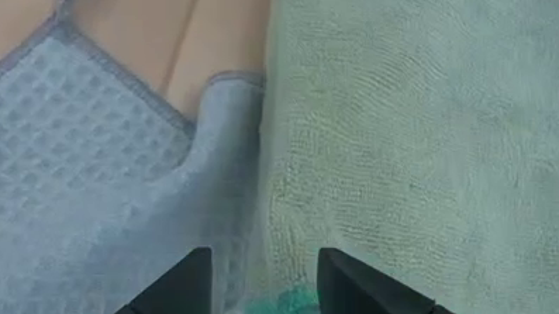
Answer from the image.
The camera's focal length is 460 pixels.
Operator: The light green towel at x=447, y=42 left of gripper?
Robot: no
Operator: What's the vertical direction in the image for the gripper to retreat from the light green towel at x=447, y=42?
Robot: down
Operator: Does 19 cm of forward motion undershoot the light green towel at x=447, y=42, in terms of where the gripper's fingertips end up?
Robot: no
